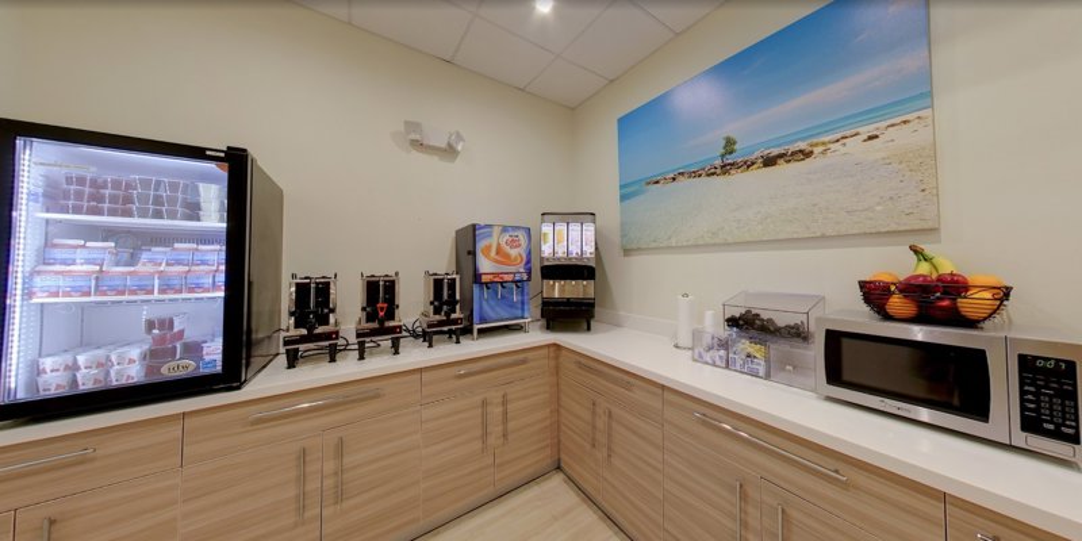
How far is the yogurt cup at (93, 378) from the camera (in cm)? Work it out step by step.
Edge pixels: (75, 380), (108, 377)
Real span ~ 9.9 cm
Span in the image = sqrt((108 - 75)**2 + (380 - 377)**2) = 33 px
Focal length ~ 310 px
Distance = focal length * real span / span in the image = 310 * 9.9 / 33 = 93.0 cm
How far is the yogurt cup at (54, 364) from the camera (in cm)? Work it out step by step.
Edge pixels: (37, 366), (74, 361)
Real span ~ 11.2 cm
Span in the image = sqrt((74 - 37)**2 + (366 - 361)**2) = 37 px
Distance = focal length * real span / span in the image = 310 * 11.2 / 37 = 93.8 cm
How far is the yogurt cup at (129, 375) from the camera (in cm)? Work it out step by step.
Edge pixels: (109, 376), (144, 372)
Real span ~ 11.3 cm
Span in the image = sqrt((144 - 109)**2 + (376 - 372)**2) = 35 px
Distance = focal length * real span / span in the image = 310 * 11.3 / 35 = 100.1 cm
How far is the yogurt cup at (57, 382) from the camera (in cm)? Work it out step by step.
Edge pixels: (37, 385), (72, 381)
Real span ~ 10.5 cm
Span in the image = sqrt((72 - 37)**2 + (385 - 381)**2) = 35 px
Distance = focal length * real span / span in the image = 310 * 10.5 / 35 = 93.0 cm
